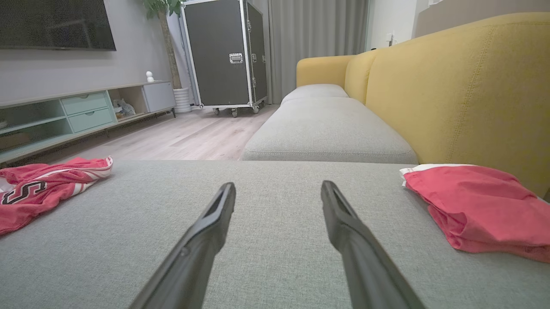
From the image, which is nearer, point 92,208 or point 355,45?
point 92,208

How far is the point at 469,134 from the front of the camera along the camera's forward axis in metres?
0.504

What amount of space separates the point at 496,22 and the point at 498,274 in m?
0.571

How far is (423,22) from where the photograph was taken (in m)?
1.327

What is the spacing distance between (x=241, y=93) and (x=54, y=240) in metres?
2.563

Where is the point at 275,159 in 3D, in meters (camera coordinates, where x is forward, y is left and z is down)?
(0.661, -0.001, -0.037)

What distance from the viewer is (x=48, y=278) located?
0.223 metres

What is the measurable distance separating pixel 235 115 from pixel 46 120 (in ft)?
5.758

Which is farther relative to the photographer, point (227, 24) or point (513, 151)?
point (227, 24)

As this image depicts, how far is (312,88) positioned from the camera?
2.175 meters

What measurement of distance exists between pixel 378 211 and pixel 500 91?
456mm

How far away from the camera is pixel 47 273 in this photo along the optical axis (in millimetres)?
229

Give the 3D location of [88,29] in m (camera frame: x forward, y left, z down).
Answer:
(1.966, 1.825, -1.396)

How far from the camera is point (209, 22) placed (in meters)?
2.296

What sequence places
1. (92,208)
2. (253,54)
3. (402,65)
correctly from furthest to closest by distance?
(253,54) → (402,65) → (92,208)

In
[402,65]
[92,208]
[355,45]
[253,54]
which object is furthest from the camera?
[355,45]

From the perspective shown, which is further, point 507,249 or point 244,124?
point 244,124

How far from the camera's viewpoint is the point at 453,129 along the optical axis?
1.721 ft

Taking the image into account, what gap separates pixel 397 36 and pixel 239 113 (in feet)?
6.577

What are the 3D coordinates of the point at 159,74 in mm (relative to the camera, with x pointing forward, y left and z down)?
(3036, 1684, -1415)

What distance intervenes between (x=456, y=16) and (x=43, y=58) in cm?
297.4

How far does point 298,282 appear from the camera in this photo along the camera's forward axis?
0.205m

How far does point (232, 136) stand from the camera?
2.000 meters
